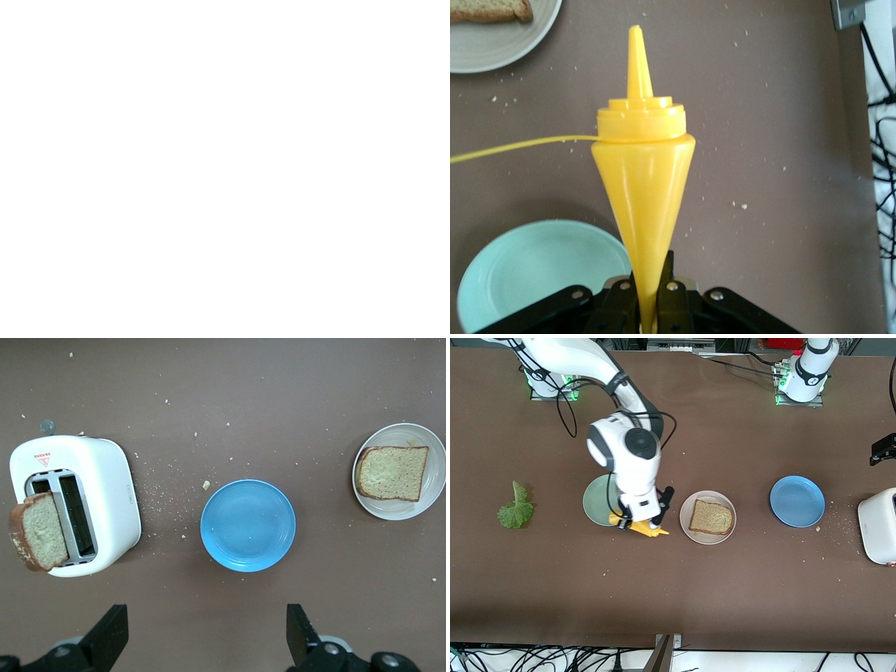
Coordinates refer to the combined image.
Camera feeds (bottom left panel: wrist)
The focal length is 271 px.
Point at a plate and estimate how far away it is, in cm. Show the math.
Pixel: (432, 480)
Edges: (398, 423), (398, 519)
Apparent span = 519 - 423 = 96 px
Real span ≈ 19.9 cm
Distance = focal length · real span / apparent span = 271 · 19.9 / 96 = 56.2 cm
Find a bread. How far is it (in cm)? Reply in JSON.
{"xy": [391, 472], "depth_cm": 54.7}
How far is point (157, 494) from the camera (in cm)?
56.8
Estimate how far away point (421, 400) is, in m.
0.546
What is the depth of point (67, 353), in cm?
51.7
